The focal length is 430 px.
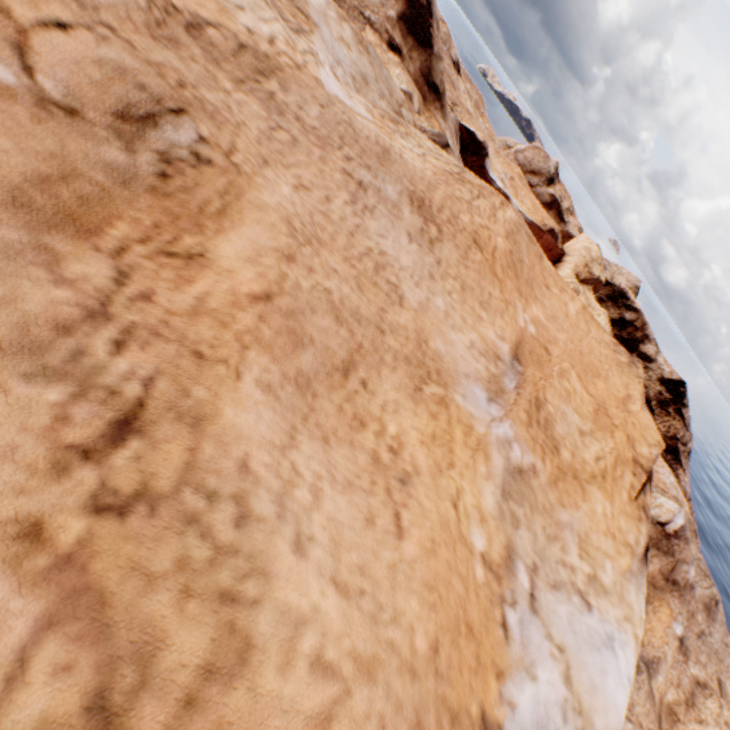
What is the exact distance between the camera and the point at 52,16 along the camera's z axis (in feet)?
14.3

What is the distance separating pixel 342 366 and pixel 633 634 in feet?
18.1

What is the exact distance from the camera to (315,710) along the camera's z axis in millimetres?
2226

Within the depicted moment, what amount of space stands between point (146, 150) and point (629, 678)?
8.38 metres

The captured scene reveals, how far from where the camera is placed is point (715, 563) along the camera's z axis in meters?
57.7

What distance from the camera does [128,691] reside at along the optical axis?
2.07 m

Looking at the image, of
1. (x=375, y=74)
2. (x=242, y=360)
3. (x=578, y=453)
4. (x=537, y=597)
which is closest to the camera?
(x=242, y=360)

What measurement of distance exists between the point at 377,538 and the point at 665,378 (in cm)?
5617

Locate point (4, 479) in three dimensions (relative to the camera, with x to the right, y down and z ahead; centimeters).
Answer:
(-206, 66, 247)

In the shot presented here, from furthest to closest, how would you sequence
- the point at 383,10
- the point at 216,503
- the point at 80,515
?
the point at 383,10, the point at 216,503, the point at 80,515

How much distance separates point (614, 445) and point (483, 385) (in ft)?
11.7

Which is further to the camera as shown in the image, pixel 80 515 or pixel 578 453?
pixel 578 453

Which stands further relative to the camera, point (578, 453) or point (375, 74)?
point (375, 74)

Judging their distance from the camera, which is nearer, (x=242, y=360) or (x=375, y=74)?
(x=242, y=360)

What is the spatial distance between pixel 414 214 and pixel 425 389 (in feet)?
11.2

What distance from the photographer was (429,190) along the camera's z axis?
8.13 m

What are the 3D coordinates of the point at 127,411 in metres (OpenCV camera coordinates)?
(-1.68, 0.34, 3.07)

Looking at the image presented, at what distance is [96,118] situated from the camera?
14.5 feet

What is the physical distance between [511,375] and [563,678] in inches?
157

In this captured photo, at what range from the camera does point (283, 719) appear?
217 cm

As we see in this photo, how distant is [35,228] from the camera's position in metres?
3.51

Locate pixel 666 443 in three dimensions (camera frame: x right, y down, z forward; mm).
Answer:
(34475, 9042, 47436)

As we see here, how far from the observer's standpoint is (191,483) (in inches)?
113
